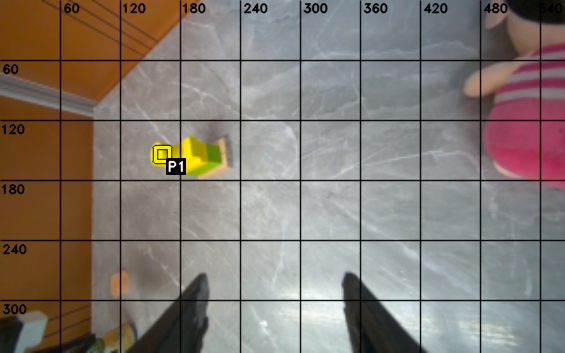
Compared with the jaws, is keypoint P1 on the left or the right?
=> left
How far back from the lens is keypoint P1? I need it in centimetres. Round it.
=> 27cm
